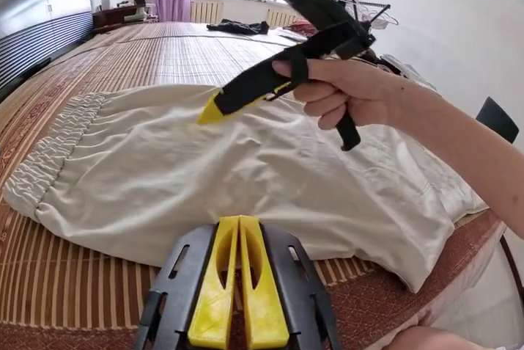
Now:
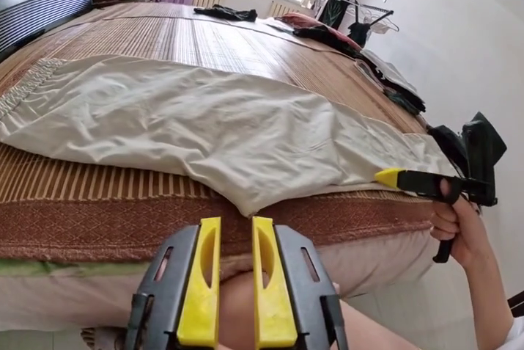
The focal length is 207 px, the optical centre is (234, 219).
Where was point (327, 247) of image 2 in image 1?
[441, 291]
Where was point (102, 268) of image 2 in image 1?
out of view
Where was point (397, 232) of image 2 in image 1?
[471, 257]
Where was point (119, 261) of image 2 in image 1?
out of view
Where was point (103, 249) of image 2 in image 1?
out of view
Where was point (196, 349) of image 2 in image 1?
on the gripper
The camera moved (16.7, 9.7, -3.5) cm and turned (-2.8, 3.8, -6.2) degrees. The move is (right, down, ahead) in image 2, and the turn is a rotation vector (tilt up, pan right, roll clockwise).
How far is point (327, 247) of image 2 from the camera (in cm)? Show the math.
In image 1: (441, 291)
Lens distortion: too large to triangulate
Depth ~ 27.6 cm
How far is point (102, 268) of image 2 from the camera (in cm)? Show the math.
In image 1: out of view, so can't triangulate
Depth ~ 19.2 cm
